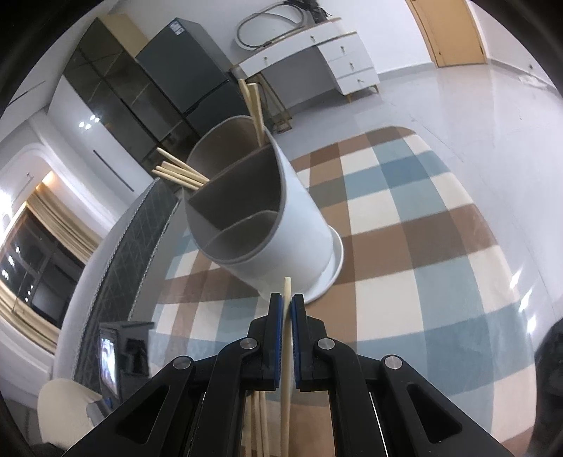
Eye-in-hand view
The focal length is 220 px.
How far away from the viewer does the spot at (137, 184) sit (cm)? About 199.3 cm.
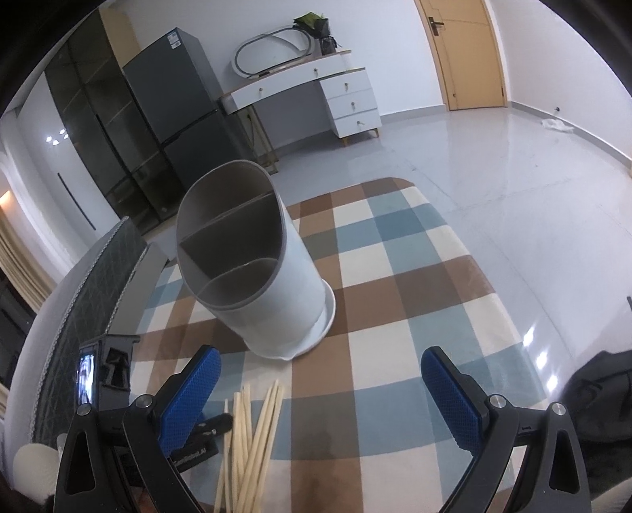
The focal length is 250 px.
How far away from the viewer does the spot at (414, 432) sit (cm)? About 15.4 cm.
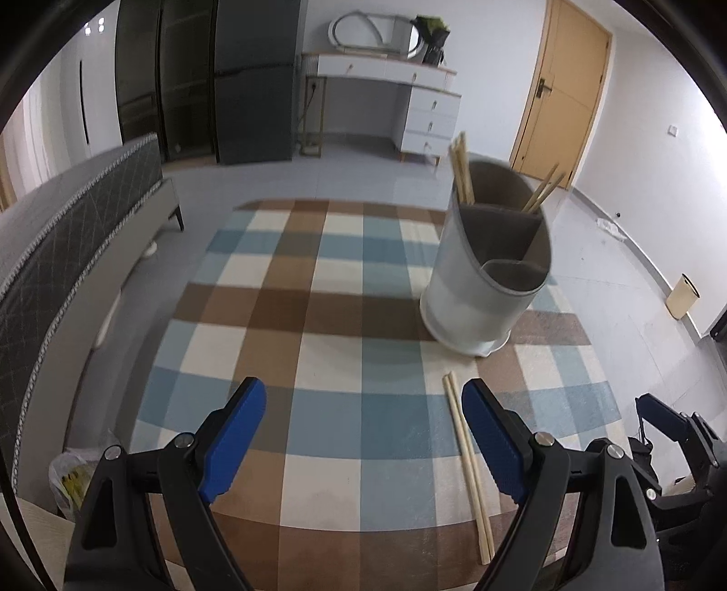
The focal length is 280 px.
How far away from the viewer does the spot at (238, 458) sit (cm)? About 8.0 cm.
